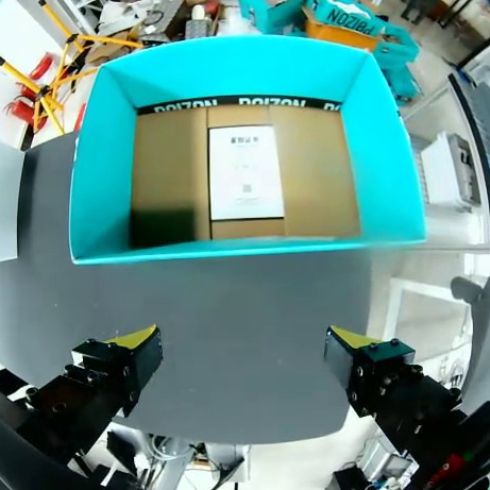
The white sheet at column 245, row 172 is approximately 114 millimeters in width.
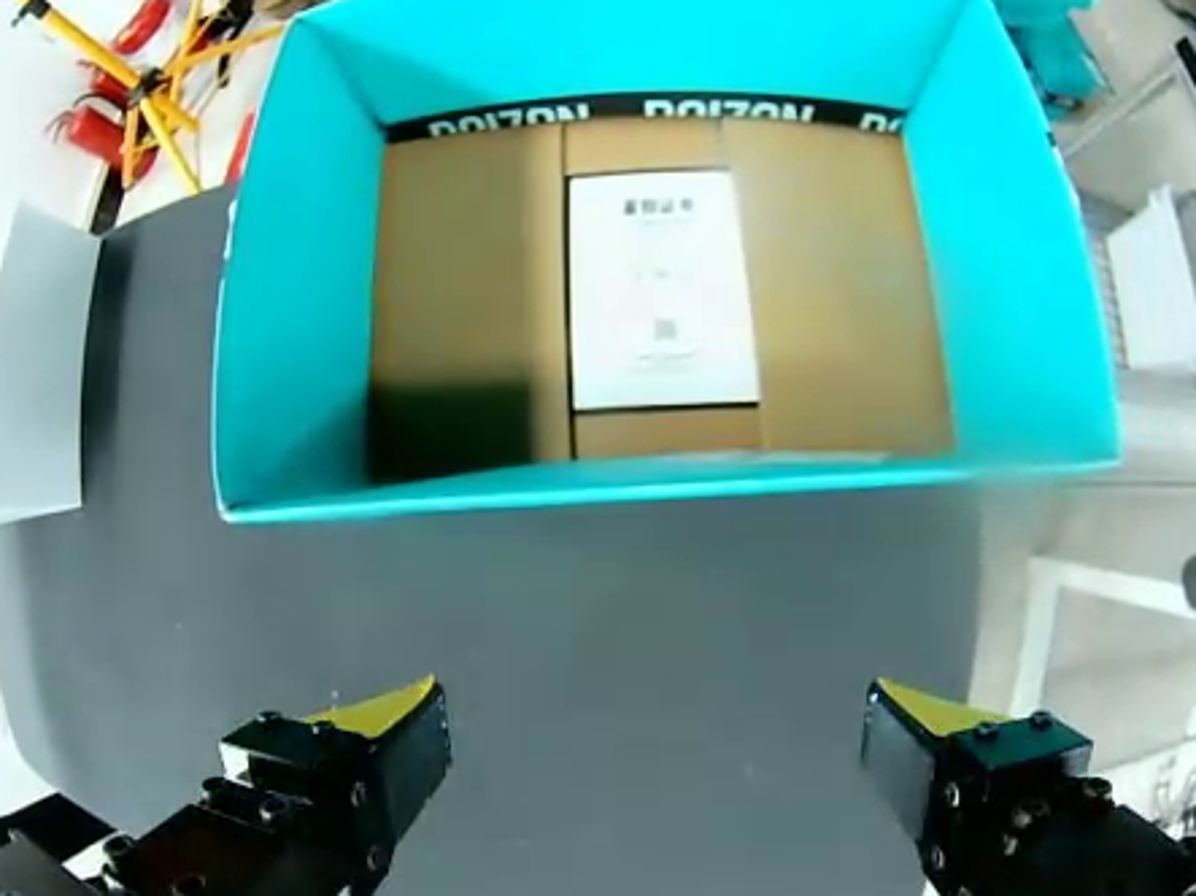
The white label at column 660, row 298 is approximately 114 millimeters in width.
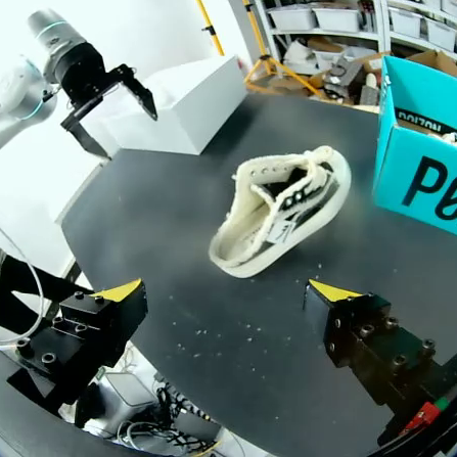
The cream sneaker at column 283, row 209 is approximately 138 millimeters in width.
